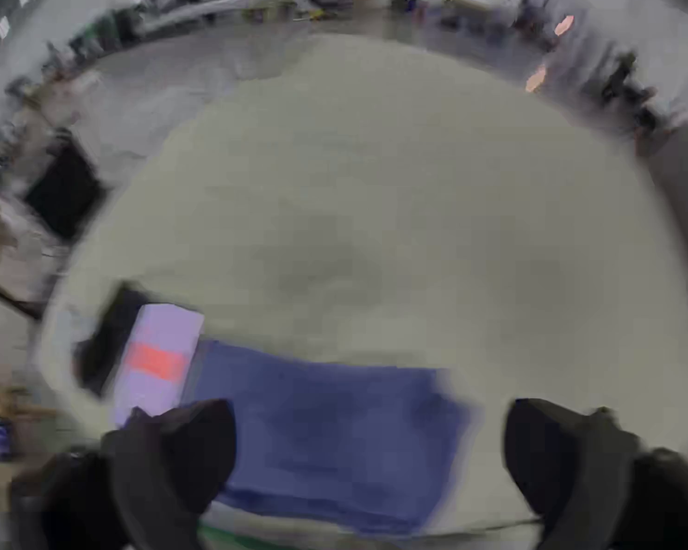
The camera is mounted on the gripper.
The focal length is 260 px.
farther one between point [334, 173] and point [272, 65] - point [272, 65]
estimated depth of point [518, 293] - 35 centimeters
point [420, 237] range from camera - 38 centimeters
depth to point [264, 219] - 37 centimeters
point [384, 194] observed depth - 41 centimeters
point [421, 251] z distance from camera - 37 centimeters
